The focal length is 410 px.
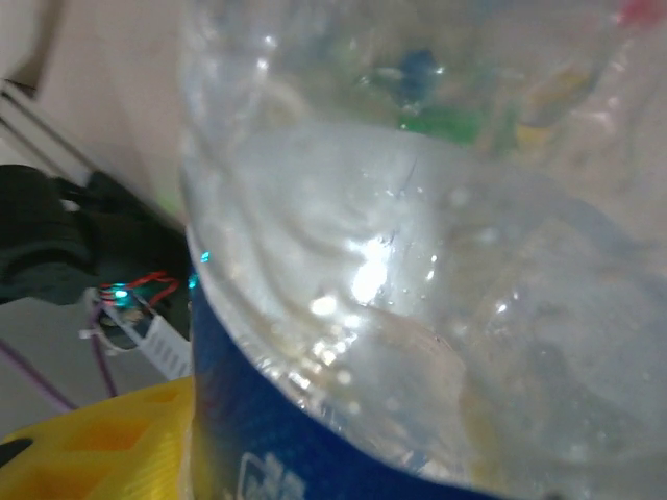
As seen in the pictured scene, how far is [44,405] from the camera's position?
0.44m

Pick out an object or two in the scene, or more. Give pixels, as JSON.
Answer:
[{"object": "blue label", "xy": [261, 469]}, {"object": "clear bottle", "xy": [417, 260]}]

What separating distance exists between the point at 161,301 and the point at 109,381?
120 mm

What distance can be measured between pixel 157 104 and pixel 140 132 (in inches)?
1.30

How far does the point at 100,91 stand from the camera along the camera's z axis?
0.41 metres

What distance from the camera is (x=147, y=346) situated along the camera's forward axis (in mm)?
383

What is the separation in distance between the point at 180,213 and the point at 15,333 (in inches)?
11.59

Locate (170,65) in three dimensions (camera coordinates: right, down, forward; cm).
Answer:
(-14.5, -16.7, 36.6)

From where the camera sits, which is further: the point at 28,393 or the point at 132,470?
the point at 28,393

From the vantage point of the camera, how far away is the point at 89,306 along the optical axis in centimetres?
41.9

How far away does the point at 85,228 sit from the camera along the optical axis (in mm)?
299

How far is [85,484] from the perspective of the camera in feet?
0.20

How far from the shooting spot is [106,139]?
0.41 m

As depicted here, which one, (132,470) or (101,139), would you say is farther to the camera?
(101,139)

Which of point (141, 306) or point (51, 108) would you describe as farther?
point (51, 108)

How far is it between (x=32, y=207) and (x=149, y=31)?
0.700 ft

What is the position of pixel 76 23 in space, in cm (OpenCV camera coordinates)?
(-26.9, -24.0, 42.8)

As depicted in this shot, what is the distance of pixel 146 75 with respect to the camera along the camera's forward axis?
380 mm
